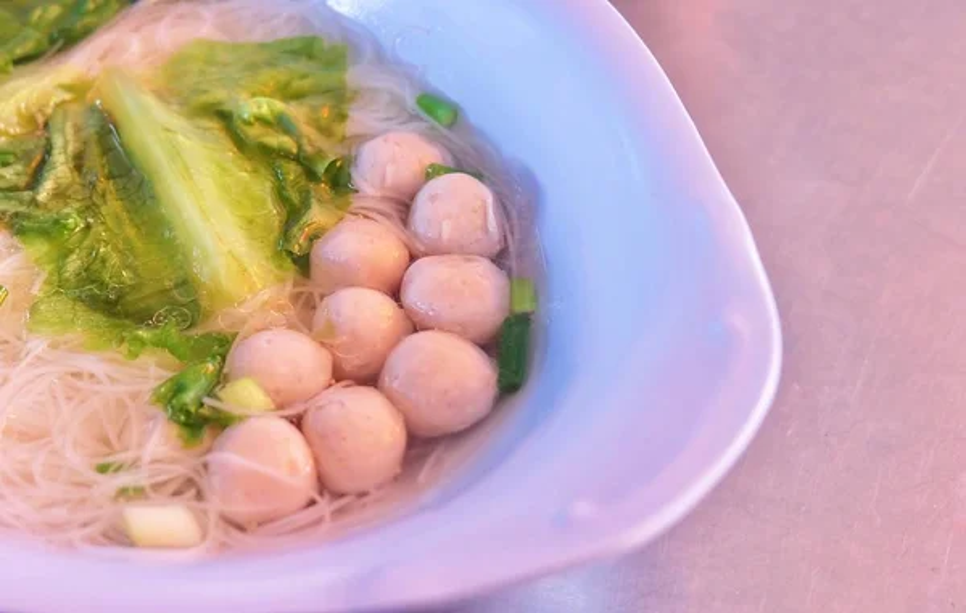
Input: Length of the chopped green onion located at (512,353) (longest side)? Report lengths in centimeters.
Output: 1.7
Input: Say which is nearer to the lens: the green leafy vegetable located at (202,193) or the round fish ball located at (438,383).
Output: round fish ball
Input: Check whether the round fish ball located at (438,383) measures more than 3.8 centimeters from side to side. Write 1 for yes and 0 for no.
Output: 0
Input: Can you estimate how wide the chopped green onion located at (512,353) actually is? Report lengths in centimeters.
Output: 0.7
